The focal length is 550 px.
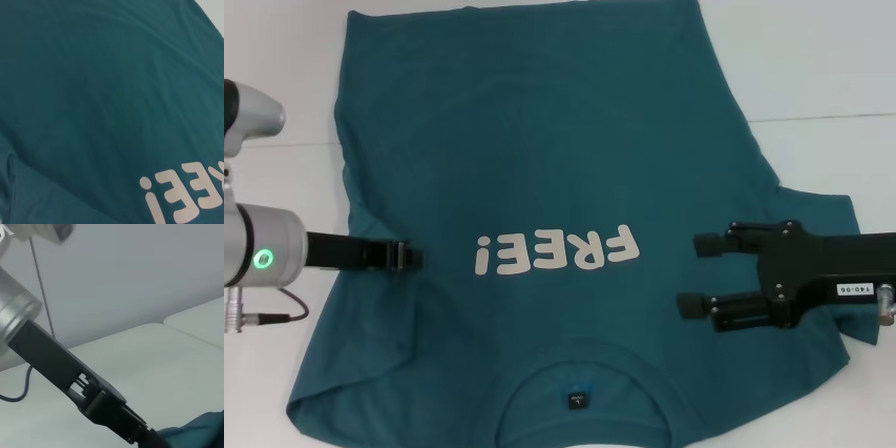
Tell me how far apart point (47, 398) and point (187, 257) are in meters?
0.378

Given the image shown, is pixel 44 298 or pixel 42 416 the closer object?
pixel 42 416

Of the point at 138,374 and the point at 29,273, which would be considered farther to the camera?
the point at 29,273

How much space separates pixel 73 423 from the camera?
25.54 inches

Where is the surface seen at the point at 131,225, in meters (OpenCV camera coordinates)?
(0.031, -0.175, 0.900)

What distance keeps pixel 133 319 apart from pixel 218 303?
5.75 inches

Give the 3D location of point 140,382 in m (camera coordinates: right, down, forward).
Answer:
(0.037, 0.060, 0.721)

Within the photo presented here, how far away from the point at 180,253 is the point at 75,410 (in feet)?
1.275

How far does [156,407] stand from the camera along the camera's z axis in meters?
0.649

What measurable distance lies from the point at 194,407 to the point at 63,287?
0.342 m

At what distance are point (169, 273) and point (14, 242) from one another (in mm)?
271

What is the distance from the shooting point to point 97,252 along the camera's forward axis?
2.918 feet

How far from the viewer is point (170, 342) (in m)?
0.827

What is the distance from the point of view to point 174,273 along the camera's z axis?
0.954 metres

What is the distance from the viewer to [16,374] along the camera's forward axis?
82.9 centimetres

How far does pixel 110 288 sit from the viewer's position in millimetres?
916

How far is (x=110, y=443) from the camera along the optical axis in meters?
0.590

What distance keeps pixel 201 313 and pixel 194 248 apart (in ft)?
0.381

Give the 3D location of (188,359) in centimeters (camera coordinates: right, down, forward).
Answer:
(10.5, 3.2, 76.0)

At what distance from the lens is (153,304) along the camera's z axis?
0.954m
